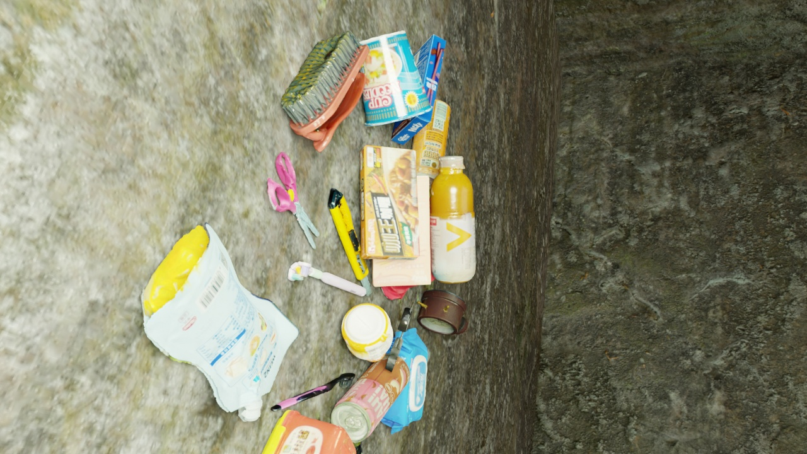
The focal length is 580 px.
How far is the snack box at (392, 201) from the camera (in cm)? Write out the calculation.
Edges: (389, 147), (388, 258)
True span ≈ 15.1 cm
Apparent span = √((389 - 388)² + (258 - 147)²) = 111 px
Distance from the camera = focal length · true span / apparent span = 580 · 15.1 / 111 = 78.9 cm
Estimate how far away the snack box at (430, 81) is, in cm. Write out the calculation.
Edges: (436, 35), (405, 143)
True span ≈ 17.5 cm
Apparent span = √((436 - 405)² + (143 - 35)²) = 112 px
Distance from the camera = focal length · true span / apparent span = 580 · 17.5 / 112 = 90.6 cm
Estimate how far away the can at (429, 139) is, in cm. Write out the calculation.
Edges: (437, 99), (425, 175)
True span ≈ 13.1 cm
Apparent span = √((437 - 425)² + (175 - 99)²) = 77 px
Distance from the camera = focal length · true span / apparent span = 580 · 13.1 / 77 = 98.7 cm
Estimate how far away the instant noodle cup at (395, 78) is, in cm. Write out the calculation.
Edges: (376, 36), (400, 120)
True span ≈ 11.8 cm
Apparent span = √((400 - 376)² + (120 - 36)²) = 87 px
Distance from the camera = focal length · true span / apparent span = 580 · 11.8 / 87 = 78.7 cm
